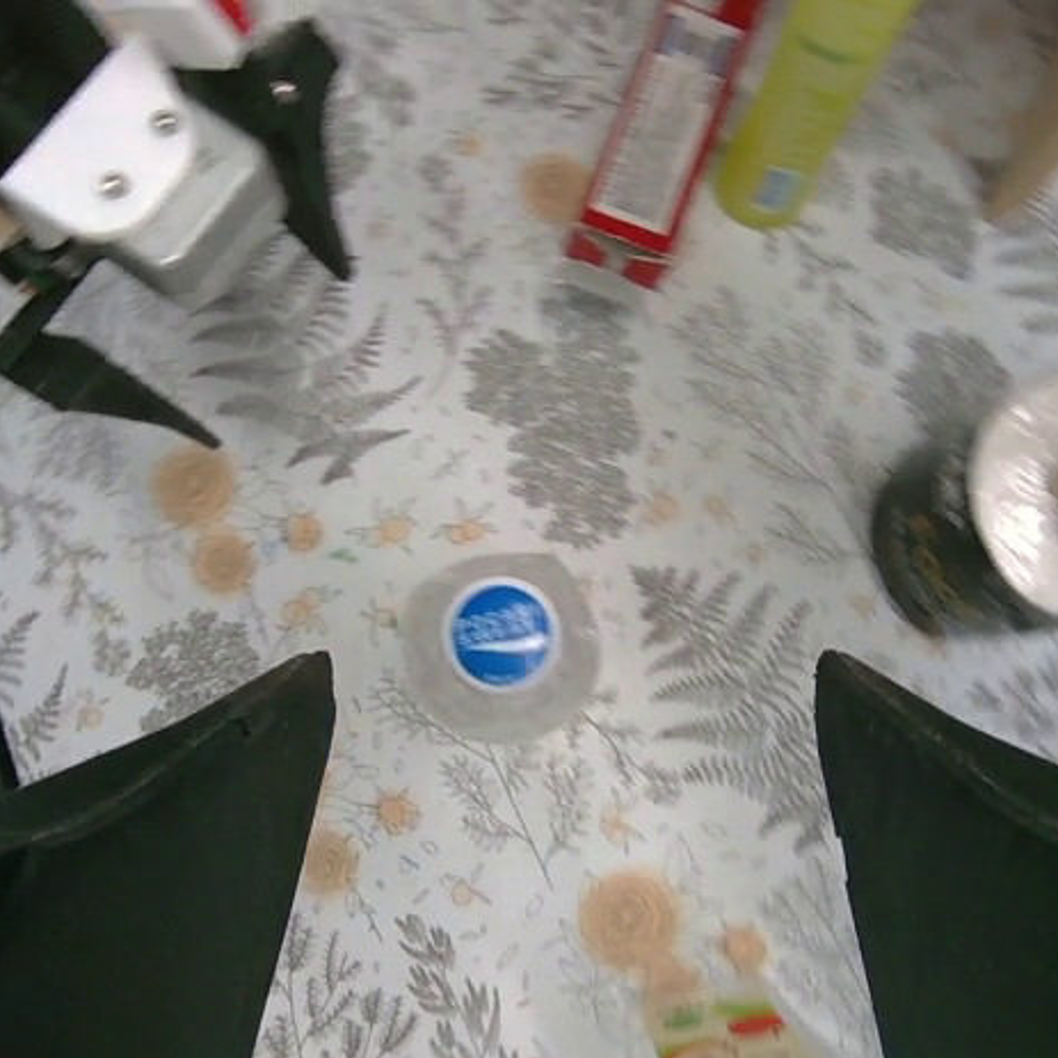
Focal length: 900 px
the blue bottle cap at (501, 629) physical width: 1 in.
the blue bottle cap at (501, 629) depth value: 9 in.
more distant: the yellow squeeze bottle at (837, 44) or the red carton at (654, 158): The red carton.
